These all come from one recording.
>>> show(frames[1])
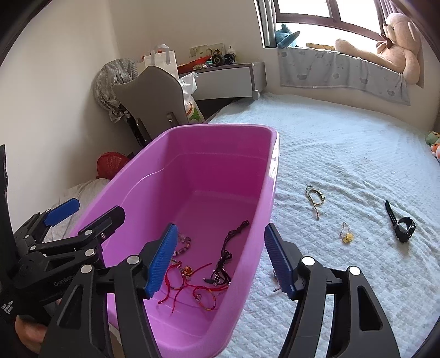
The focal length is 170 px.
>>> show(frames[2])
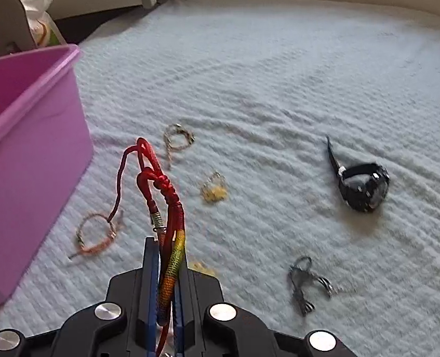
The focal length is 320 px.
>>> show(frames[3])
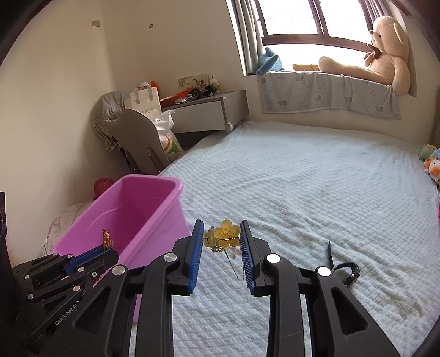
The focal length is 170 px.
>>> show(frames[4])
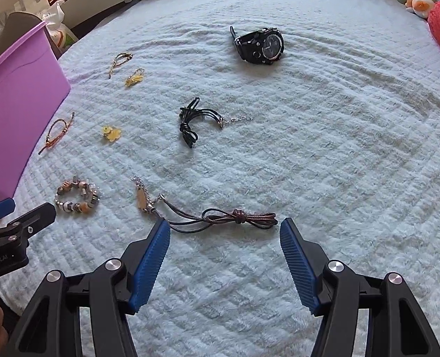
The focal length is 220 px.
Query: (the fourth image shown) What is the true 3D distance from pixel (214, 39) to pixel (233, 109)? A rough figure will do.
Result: 8 in
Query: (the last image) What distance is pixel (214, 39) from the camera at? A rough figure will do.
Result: 13 in
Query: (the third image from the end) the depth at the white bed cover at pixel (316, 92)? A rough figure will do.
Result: 24 in
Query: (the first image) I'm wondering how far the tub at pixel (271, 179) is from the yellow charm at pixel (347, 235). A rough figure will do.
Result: 10 in
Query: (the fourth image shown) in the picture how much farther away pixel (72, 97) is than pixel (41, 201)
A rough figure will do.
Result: 5 in
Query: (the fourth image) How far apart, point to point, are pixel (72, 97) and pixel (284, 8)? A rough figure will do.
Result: 21 in
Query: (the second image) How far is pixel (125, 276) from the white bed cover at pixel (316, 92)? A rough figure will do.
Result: 23 in
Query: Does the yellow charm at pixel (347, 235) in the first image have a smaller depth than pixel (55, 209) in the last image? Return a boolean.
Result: false
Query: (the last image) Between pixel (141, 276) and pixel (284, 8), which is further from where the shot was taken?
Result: pixel (284, 8)
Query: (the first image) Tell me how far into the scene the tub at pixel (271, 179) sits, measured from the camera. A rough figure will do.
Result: 8 in
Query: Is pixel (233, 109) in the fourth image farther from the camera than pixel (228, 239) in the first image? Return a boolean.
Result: false
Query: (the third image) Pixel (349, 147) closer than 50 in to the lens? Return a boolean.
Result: true
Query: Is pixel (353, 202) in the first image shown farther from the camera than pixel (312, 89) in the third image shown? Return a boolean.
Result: false
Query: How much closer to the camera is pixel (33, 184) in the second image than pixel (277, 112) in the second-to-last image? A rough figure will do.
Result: 32 in
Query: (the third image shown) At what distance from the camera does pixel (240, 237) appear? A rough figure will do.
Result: 4 in
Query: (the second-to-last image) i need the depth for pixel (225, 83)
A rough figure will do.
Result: 46 in
